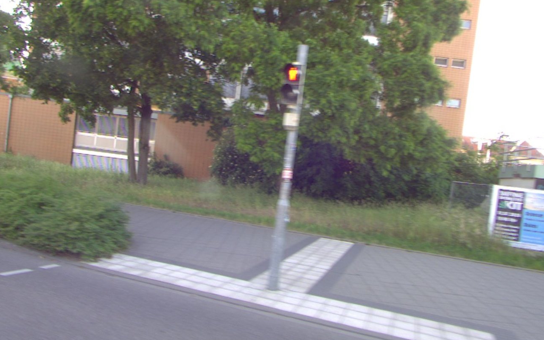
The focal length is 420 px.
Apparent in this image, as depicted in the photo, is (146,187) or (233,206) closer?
(233,206)

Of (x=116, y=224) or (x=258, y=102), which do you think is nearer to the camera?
(x=116, y=224)

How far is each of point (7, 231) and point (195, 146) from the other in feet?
70.8

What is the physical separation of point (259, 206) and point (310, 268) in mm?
7160

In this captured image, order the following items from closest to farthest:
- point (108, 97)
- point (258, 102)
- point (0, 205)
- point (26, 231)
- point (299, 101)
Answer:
point (299, 101) → point (26, 231) → point (0, 205) → point (258, 102) → point (108, 97)

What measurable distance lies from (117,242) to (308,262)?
12.0 feet

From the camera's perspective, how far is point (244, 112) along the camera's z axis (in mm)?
13149

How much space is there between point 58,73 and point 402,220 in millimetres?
12768

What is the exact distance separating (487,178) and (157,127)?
2028 cm

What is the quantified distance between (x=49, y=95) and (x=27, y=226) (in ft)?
37.9

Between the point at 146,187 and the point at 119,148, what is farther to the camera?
the point at 119,148

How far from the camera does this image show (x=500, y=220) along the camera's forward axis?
42.5 feet

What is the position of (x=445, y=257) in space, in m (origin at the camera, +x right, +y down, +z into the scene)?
(4.33, 2.10, 10.52)

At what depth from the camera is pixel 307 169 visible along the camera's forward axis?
81.3 feet

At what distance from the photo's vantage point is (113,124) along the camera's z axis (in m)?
28.7

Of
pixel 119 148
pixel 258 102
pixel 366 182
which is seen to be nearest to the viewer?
pixel 258 102

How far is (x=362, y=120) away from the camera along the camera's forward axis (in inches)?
566

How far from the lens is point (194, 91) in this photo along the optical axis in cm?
1248

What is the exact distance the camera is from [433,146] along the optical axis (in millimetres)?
14772

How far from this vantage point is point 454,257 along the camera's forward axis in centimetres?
1078

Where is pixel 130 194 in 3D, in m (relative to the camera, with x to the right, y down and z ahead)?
(-5.23, 0.88, 15.33)

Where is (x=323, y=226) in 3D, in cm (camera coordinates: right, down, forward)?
(154, 163, 1243)

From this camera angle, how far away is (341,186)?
24.7 meters
